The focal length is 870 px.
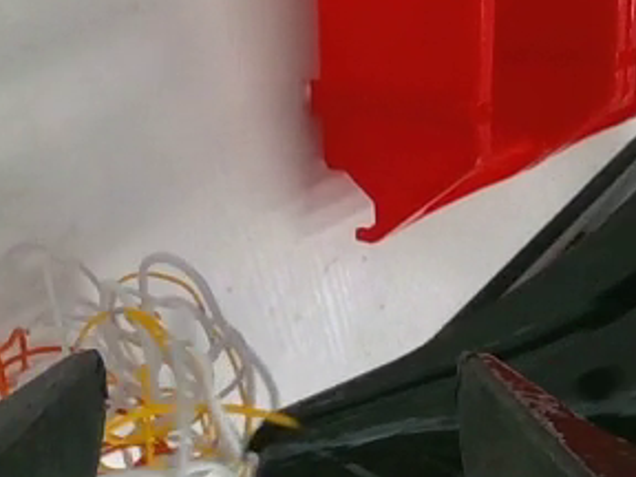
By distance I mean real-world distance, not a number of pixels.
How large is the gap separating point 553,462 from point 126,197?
0.213 m

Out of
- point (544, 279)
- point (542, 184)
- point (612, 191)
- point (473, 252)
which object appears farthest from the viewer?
point (612, 191)

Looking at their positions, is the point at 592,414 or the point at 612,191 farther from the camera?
the point at 612,191

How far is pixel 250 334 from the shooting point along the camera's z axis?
13.44 inches

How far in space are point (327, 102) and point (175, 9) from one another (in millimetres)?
78

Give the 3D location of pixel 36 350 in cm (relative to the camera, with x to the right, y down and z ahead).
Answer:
(-8.8, 3.5, 26.7)

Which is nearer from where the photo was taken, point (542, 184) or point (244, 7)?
point (244, 7)

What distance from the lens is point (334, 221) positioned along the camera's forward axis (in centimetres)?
37.0

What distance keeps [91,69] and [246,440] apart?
128mm

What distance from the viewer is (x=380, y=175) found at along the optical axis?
1.101ft

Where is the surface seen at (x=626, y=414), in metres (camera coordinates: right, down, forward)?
(0.060, 0.034, 0.170)

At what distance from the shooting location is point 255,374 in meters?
0.344

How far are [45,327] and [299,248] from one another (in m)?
0.119

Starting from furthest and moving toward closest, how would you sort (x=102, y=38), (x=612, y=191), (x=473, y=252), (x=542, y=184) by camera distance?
(x=612, y=191) > (x=542, y=184) > (x=473, y=252) > (x=102, y=38)

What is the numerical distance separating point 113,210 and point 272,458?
0.118 metres

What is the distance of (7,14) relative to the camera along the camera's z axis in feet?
0.791

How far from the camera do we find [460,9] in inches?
11.40

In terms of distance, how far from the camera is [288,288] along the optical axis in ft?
1.164

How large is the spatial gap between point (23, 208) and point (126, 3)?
0.072m

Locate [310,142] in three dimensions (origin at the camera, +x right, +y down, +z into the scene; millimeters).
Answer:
(-3, -38, 349)

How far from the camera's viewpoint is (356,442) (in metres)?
0.190

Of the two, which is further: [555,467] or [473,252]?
[473,252]

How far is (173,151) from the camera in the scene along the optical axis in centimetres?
29.5
